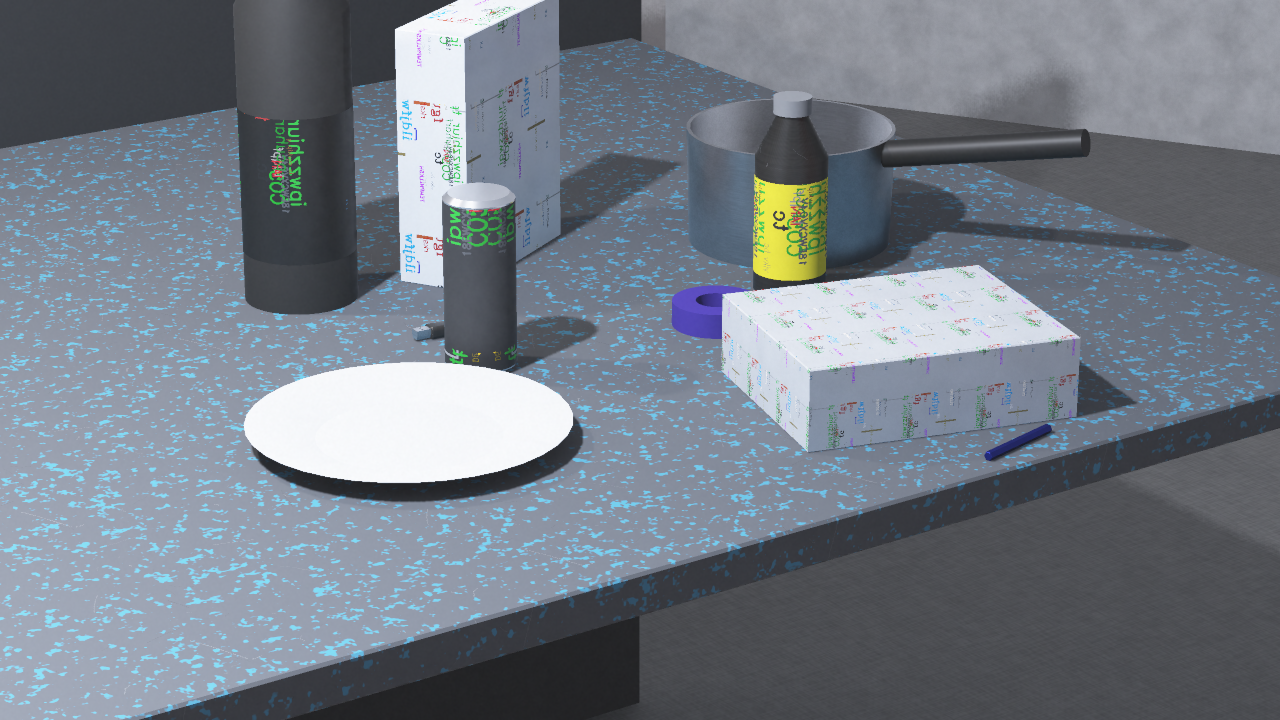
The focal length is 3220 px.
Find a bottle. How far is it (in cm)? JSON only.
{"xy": [790, 198], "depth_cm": 247.8}
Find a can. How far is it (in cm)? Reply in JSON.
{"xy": [480, 276], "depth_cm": 231.2}
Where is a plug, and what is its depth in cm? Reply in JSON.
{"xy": [429, 331], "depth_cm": 241.4}
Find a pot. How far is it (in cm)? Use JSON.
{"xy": [847, 172], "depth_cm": 255.2}
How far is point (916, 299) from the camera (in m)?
2.32
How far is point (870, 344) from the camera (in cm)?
223.4
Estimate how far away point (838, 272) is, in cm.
256.6
